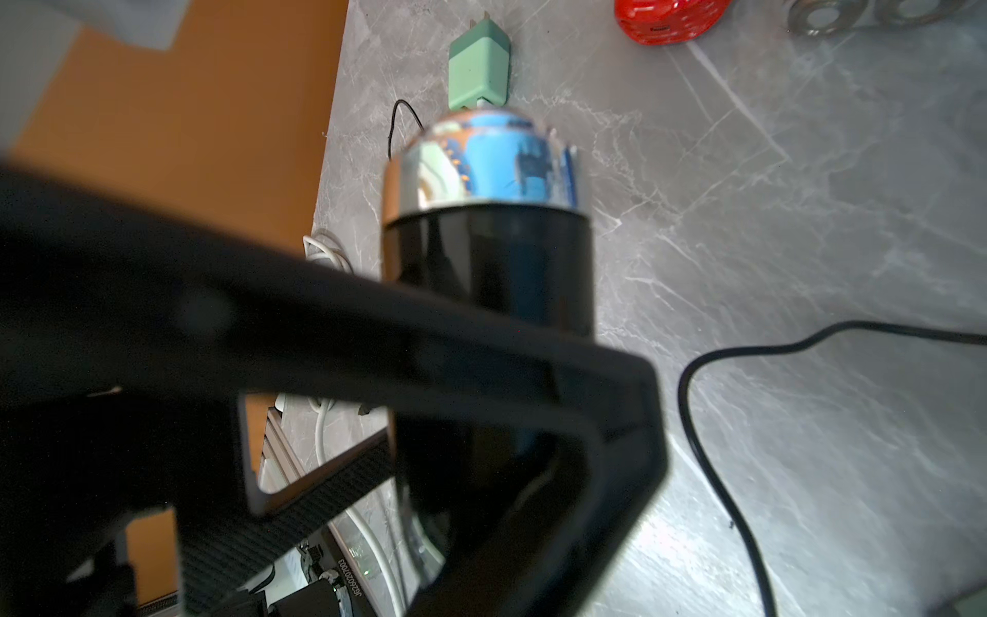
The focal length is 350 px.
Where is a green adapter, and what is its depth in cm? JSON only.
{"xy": [478, 69], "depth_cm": 23.2}
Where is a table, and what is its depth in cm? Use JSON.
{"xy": [701, 403], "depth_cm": 15.5}
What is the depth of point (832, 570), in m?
0.125
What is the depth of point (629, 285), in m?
0.181
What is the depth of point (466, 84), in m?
0.240
